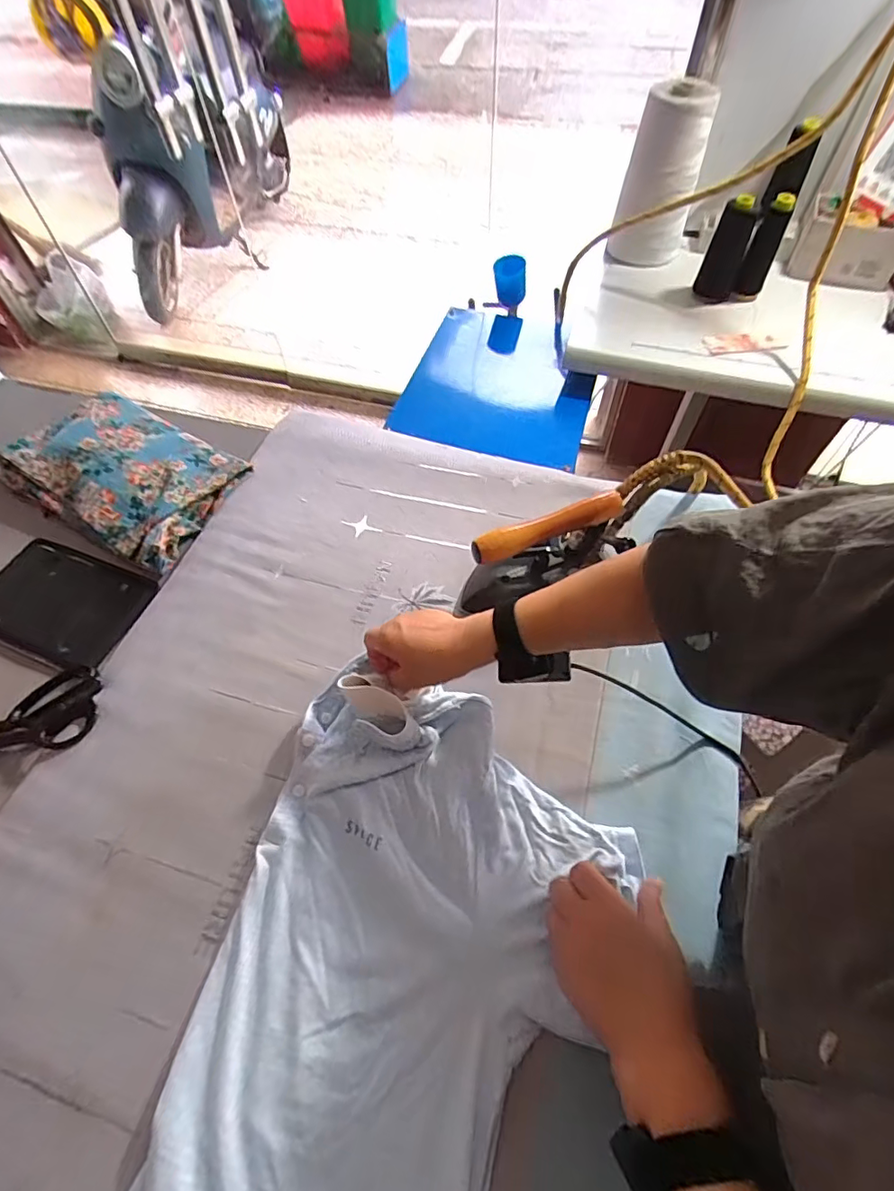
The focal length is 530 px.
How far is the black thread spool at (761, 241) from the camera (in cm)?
113.6
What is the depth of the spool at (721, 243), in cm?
113.1
